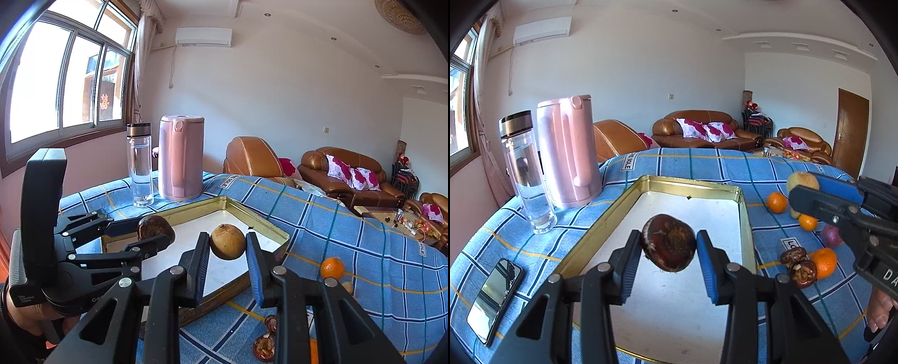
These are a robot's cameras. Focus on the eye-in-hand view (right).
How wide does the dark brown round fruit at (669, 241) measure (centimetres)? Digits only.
4.0
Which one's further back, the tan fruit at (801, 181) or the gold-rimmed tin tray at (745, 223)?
gold-rimmed tin tray
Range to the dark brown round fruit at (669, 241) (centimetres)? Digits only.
10.8
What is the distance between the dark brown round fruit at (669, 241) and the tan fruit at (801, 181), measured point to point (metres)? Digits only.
0.101
